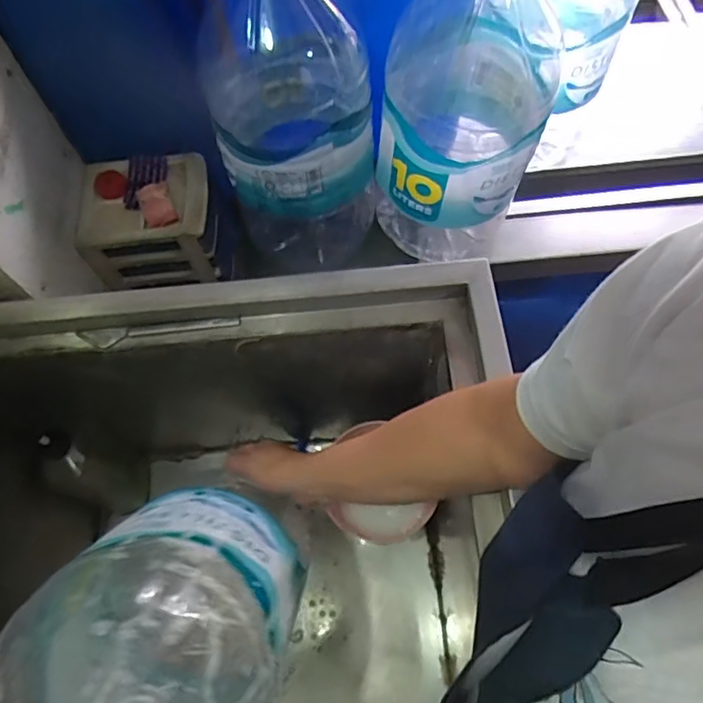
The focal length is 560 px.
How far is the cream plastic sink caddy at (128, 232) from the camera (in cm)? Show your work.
Edge pixels: (76, 226), (218, 226)
Actual size ≈ 19.4 cm
Apparent size = 218 - 76 = 142 px
Depth = focal length * actual size / apparent size = 560 * 19.4 / 142 = 76.5 cm
